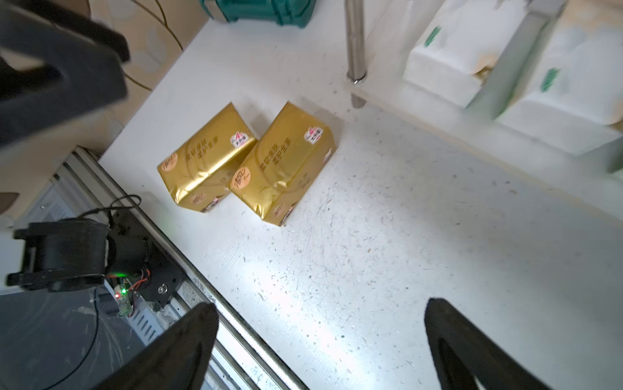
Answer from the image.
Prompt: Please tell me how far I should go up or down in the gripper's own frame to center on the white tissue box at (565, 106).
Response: Up: 62 millimeters

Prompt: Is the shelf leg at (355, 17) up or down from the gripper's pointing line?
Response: Up

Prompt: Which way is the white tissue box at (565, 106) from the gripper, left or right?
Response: Right

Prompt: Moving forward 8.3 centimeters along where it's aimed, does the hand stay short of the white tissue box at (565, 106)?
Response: Yes

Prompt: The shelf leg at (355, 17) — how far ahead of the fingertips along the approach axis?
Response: Roughly 227 millimeters

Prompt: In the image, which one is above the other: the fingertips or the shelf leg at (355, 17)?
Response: The shelf leg at (355, 17)

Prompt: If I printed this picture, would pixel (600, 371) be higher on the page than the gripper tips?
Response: No

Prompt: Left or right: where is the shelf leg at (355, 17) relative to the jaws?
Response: Right

